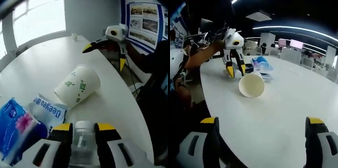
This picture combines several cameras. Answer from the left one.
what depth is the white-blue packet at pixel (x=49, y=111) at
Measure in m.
0.134

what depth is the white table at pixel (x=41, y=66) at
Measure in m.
0.317

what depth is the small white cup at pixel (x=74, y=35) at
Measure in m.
0.734

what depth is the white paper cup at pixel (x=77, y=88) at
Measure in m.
0.134

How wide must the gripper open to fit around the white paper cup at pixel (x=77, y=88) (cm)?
5.9

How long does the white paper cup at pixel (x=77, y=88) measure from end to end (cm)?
8.7

